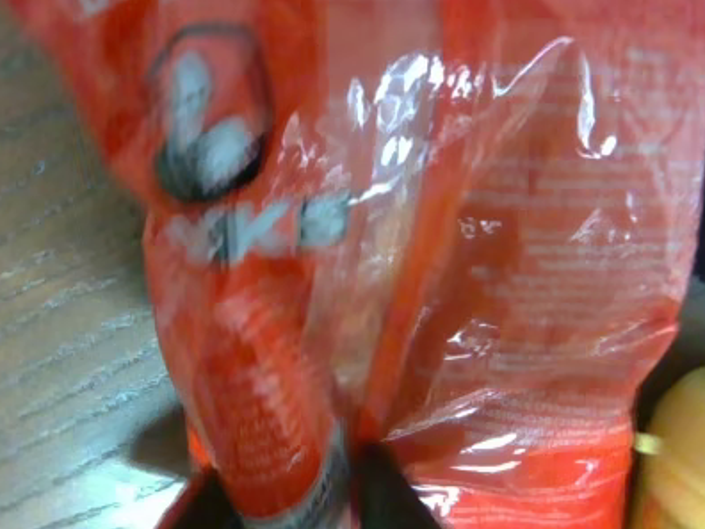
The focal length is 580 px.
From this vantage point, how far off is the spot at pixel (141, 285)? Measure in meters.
The depth is 0.112 meters.
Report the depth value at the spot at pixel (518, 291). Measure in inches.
Around 3.6 inches.
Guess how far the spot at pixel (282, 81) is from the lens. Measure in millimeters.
I'd say 71 millimeters.
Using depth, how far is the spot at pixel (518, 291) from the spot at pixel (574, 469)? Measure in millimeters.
Roughly 34 millimeters in a straight line.
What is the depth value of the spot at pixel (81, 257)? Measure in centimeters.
Close to 11.0 centimeters.
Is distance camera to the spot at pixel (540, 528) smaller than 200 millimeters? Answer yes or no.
Yes.
